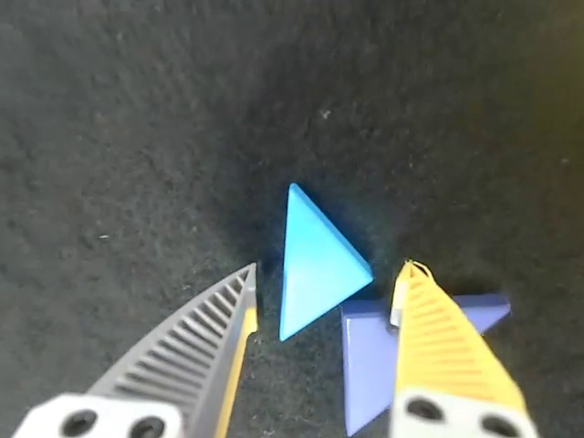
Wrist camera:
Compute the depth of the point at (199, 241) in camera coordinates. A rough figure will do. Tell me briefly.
Estimated at 12 cm.
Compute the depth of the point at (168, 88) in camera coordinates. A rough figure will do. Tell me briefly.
Estimated at 10 cm.
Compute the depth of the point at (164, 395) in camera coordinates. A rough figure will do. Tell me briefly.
Estimated at 8 cm.
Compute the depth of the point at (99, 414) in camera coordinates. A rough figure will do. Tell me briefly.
Estimated at 7 cm.
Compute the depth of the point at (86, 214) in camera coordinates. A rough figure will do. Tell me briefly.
Estimated at 12 cm.
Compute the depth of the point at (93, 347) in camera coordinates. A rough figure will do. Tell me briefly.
Estimated at 14 cm.
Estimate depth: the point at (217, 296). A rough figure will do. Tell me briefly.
11 cm.
